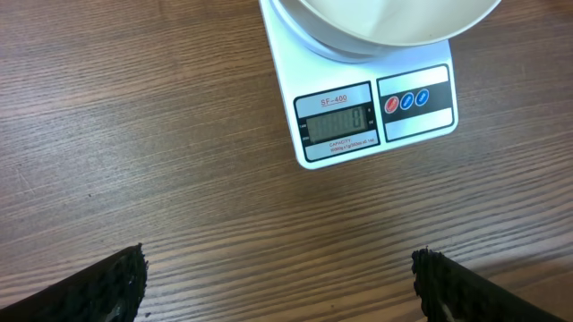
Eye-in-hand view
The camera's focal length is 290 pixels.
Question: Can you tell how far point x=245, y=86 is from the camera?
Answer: Roughly 9.9in.

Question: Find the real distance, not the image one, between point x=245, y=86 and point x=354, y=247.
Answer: Roughly 7.0in.

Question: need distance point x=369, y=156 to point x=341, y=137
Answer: Close to 1.6in.

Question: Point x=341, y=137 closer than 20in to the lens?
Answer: yes

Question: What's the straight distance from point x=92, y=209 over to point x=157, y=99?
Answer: I get 4.2in.

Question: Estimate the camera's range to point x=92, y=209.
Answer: 9.5in.

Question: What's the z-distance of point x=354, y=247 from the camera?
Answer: 10.7in, roughly.

